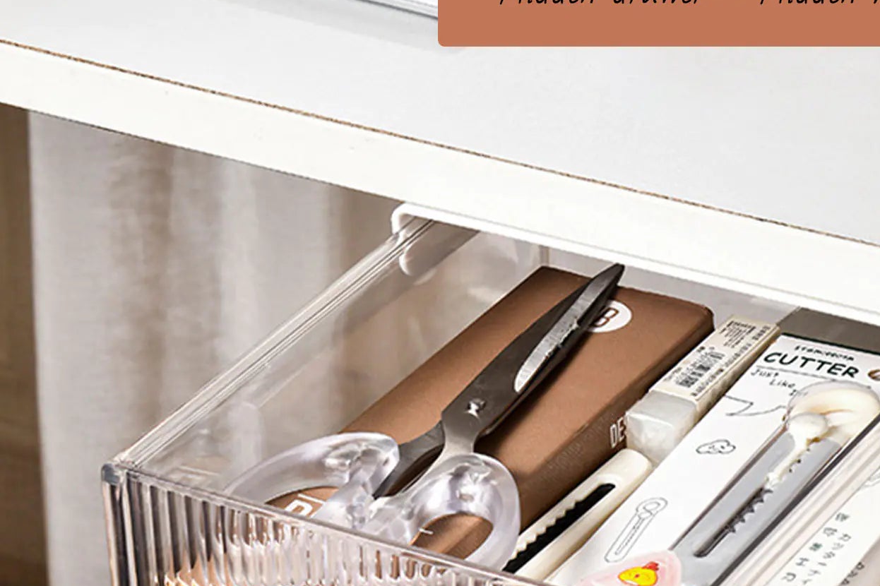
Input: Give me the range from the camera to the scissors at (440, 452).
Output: ~89.8 centimeters
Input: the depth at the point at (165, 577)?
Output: ~86.9 centimeters
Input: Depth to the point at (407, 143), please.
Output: ~86.6 centimeters
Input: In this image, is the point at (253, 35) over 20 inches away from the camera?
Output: yes
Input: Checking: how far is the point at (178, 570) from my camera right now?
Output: ~86.7 centimeters
